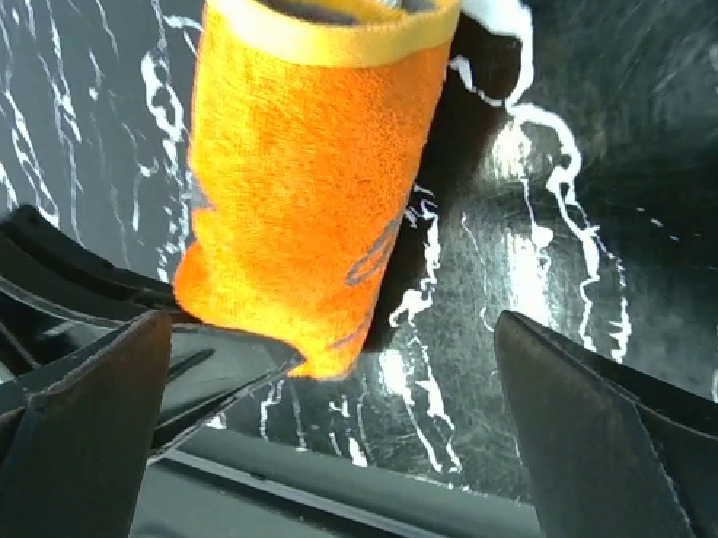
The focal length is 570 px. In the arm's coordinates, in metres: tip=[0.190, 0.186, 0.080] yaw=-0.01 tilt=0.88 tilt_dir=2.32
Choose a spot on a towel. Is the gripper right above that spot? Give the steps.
Towel: at (318, 92)
Where the gripper would land: (461, 264)
Gap right in the image ≈ -0.011 m
Gap up in the image ≈ 0.058 m
Image right, in the arm's axes = (cos(yaw), sin(yaw)) = (cos(-0.01), sin(-0.01)) = (1.000, -0.010)
Image up, in the arm's axes = (-sin(yaw), cos(yaw)) = (0.010, 1.000)
Move = gap right · image right + gap up · image up = -0.011 · (1.000, -0.010) + 0.058 · (0.010, 1.000) = (-0.010, 0.058) m
Target = tip + move = (0.190, 0.186) + (-0.010, 0.058) = (0.180, 0.244) m
Length of the move = √((-0.010)² + 0.058²) = 0.059 m
Lined up (within 0.02 m)? 0.059 ≥ 0.02, so no
